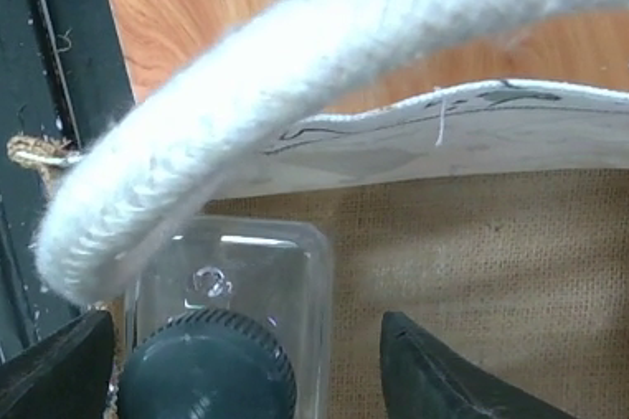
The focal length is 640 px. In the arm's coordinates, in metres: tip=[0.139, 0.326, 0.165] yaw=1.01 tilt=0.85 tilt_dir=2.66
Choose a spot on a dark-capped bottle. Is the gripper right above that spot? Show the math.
Dark-capped bottle: pixel (207, 404)
Spot straight below the gripper: (244, 327)
Gap right in the image ≈ -0.003 m
Gap up in the image ≈ -0.010 m
Image right, in the arm's axes = (cos(yaw), sin(yaw)) = (cos(1.01), sin(1.01)) = (0.532, 0.847)
Image up, in the arm's axes = (-sin(yaw), cos(yaw)) = (-0.847, 0.532)
Move = gap right · image right + gap up · image up = -0.003 · (0.532, 0.847) + (-0.010) · (-0.847, 0.532) = (0.007, -0.008) m
Goal = tip + move = (0.139, 0.326) + (0.007, -0.008) = (0.146, 0.318) m
Length of the move = √(0.007² + (-0.008)²) = 0.011 m
Lined up (within 0.02 m)? 0.011 < 0.02, so yes
